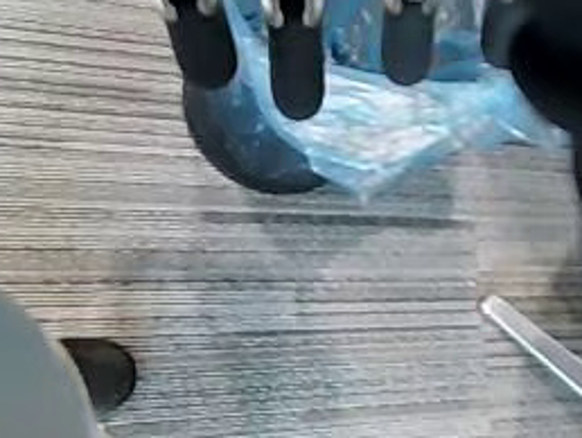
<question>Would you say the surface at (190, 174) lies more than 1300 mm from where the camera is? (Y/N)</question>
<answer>N</answer>
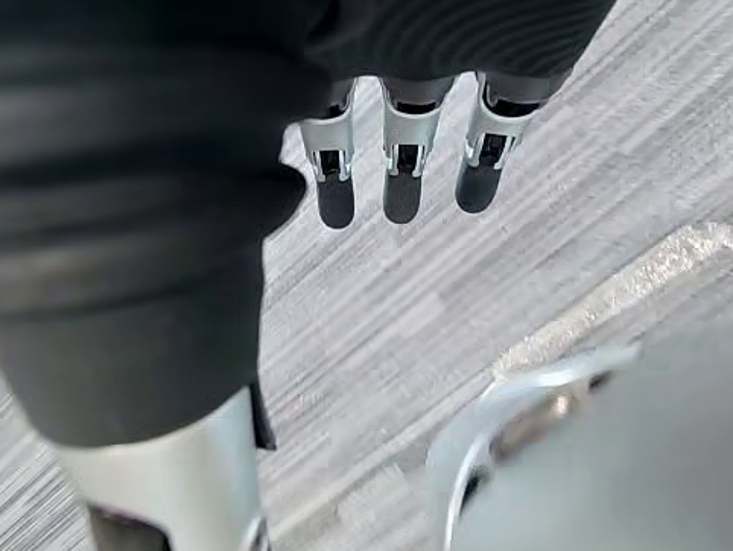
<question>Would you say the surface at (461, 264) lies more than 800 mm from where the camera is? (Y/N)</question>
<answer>N</answer>
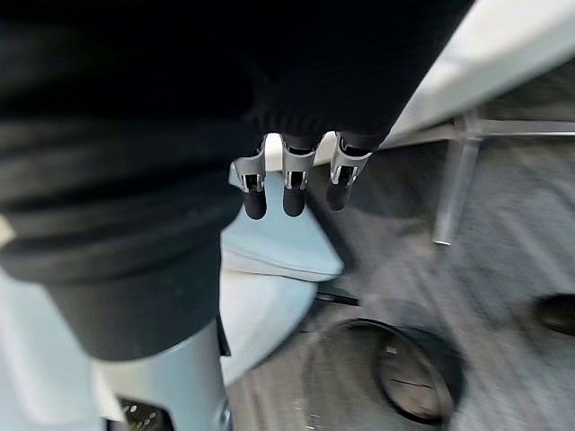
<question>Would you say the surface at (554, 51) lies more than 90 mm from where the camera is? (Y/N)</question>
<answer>Y</answer>
